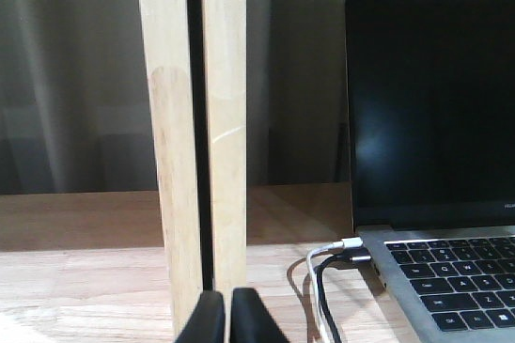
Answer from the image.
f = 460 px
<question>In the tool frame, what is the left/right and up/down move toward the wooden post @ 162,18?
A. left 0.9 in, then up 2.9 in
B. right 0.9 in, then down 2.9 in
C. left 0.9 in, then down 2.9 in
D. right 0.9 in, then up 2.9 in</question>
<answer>A</answer>
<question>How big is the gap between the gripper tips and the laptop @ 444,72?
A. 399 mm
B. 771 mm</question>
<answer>A</answer>
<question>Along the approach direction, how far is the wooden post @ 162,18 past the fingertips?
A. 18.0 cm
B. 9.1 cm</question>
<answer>B</answer>
